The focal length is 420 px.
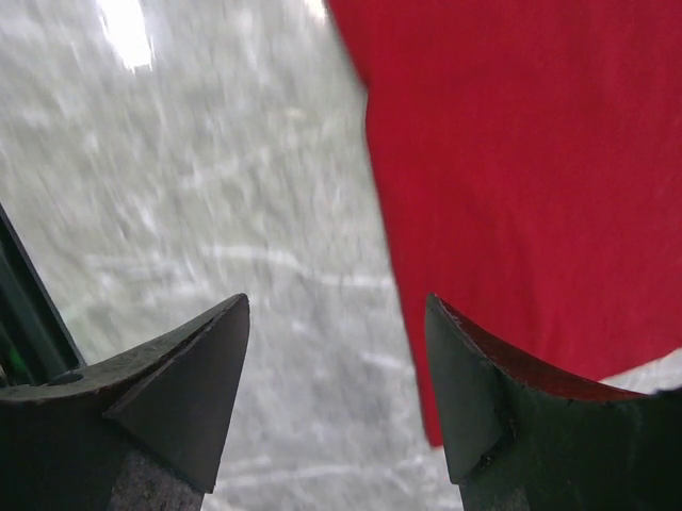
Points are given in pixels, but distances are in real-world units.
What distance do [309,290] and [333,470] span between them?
0.120 m

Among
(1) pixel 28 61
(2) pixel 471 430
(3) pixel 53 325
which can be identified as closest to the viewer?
(2) pixel 471 430

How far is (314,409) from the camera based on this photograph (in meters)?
0.243

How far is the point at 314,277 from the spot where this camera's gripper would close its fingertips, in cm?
7.4

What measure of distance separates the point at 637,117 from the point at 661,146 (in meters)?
0.023

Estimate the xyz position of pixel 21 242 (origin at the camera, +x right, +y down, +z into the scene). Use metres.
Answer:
(-0.154, -0.005, 0.195)

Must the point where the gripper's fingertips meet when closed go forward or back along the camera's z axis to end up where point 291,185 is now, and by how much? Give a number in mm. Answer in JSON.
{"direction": "forward", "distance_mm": 58}

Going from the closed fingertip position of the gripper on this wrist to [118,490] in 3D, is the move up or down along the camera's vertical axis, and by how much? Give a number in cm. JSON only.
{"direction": "down", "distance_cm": 2.2}

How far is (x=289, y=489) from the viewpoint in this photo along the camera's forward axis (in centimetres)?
25.6

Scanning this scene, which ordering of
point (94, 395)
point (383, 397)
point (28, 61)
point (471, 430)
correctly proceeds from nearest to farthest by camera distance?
point (94, 395) → point (471, 430) → point (28, 61) → point (383, 397)

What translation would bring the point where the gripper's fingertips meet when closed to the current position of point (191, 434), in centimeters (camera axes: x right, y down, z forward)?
(-3.1, 2.4, -5.2)

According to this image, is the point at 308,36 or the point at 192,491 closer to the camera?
the point at 192,491

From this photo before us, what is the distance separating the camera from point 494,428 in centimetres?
7.6

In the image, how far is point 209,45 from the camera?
7.28 inches

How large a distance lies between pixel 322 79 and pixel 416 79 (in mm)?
45

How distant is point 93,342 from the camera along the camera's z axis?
21.3 centimetres

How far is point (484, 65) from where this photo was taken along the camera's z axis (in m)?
0.203

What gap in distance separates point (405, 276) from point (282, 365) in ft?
0.276

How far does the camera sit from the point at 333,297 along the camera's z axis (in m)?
0.226

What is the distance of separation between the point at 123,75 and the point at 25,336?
0.137 m

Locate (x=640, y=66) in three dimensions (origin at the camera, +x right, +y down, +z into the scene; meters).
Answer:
(0.151, -0.097, 0.214)

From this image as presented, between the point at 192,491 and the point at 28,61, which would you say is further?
the point at 28,61

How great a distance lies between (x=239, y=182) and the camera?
20.3 centimetres

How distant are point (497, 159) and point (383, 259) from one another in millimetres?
79

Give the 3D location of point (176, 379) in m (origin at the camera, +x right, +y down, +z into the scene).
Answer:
(-0.037, 0.027, 0.089)

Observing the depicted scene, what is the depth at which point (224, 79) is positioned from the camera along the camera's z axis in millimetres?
190

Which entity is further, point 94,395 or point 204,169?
point 204,169
